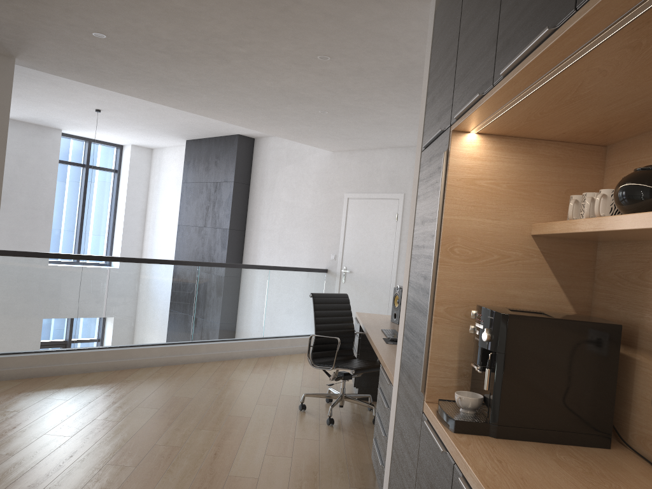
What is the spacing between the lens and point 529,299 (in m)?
2.12

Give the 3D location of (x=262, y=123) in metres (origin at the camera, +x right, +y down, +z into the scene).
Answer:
(-0.71, -1.35, 6.29)

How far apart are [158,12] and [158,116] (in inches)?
188

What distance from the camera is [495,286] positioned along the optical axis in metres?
2.12

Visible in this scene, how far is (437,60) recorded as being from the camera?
2.58 meters

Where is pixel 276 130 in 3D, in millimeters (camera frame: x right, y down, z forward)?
(-589, -1339, 6650)

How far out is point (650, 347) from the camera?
68.4 inches

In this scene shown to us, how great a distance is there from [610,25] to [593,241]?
47.4 inches

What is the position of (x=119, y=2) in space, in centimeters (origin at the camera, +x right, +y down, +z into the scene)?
(-121, -142, 331)

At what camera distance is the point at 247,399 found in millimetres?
4935

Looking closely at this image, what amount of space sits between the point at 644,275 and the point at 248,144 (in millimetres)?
7593

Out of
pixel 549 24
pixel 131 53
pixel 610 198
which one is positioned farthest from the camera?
pixel 131 53

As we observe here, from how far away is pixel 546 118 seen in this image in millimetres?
1826

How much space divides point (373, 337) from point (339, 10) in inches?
91.6

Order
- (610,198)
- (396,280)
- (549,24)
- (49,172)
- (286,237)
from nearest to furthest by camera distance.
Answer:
1. (549,24)
2. (610,198)
3. (396,280)
4. (286,237)
5. (49,172)

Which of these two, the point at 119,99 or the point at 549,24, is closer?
the point at 549,24

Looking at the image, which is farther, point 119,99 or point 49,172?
point 49,172

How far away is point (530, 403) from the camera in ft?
5.78

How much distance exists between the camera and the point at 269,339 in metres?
6.91

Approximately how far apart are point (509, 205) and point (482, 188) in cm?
12

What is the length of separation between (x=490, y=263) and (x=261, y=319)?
5042 millimetres

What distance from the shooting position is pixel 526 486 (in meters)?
1.40

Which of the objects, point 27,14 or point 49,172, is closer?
point 27,14
